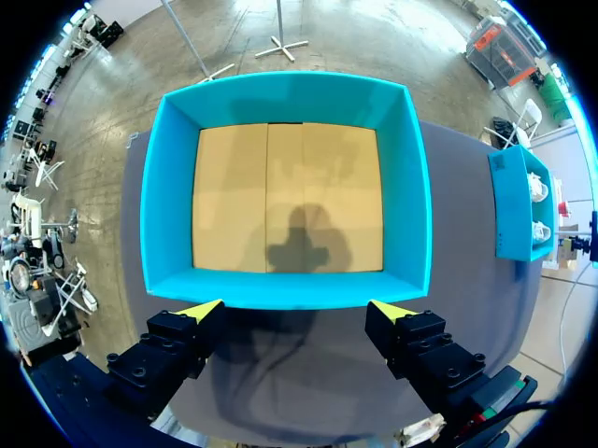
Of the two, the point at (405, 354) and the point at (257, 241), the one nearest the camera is the point at (405, 354).
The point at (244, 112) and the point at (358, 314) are 42.7 cm apart.
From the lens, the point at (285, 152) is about 33.7 cm away.
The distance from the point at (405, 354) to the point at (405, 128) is 27.9 cm.
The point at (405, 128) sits 22.4 cm from the camera.
